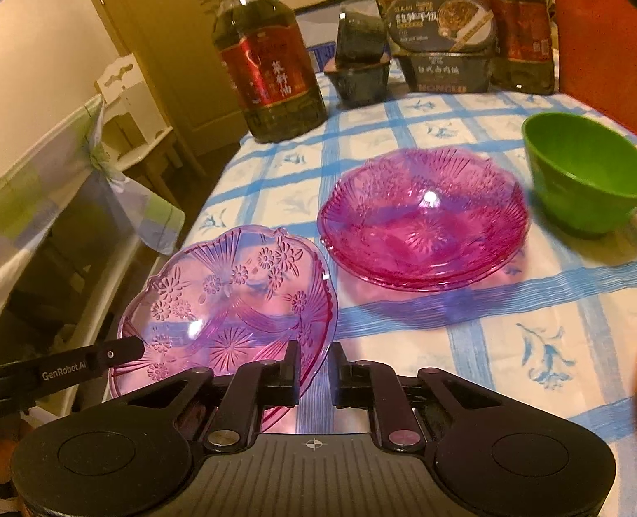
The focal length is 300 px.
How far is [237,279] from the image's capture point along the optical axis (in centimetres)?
22.0

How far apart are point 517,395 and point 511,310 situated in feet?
0.224

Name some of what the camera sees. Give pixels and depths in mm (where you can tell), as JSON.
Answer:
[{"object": "green bowl", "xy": [582, 172]}, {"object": "large oil bottle", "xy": [269, 73], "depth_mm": 456}]

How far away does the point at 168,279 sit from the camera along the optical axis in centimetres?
21.3

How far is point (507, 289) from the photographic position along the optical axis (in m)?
0.214

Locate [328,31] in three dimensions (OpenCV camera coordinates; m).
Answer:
(0.034, -0.721, 0.782)

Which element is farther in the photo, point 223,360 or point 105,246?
point 105,246

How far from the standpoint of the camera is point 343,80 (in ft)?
1.696

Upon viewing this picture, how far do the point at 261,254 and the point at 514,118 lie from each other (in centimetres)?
45.9

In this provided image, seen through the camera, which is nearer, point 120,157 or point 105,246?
point 105,246

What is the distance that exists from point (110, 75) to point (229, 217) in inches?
65.27

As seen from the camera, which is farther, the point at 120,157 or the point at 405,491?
the point at 120,157

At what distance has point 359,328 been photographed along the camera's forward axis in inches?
9.26

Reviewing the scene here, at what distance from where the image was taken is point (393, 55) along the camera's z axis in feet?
1.671

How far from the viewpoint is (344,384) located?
8.9cm

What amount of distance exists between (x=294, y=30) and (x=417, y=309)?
498 millimetres

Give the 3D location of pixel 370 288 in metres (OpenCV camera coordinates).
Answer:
(0.044, 0.025, 0.257)

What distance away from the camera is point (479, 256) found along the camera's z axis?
8.95 inches
